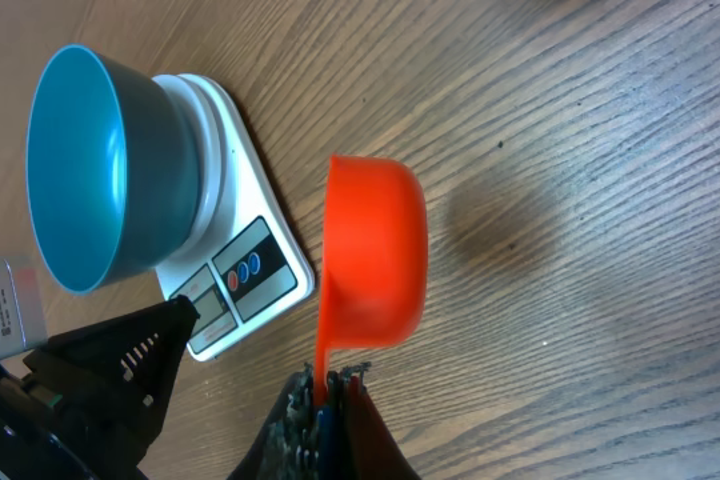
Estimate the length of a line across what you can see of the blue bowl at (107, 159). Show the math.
True size ≈ 13.4 cm
Edge pixels: (113, 61), (113, 280)
Apparent size = 280 - 61 = 219 px
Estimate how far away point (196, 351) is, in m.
0.360
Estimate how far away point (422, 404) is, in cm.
25.0
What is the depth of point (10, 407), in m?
0.189
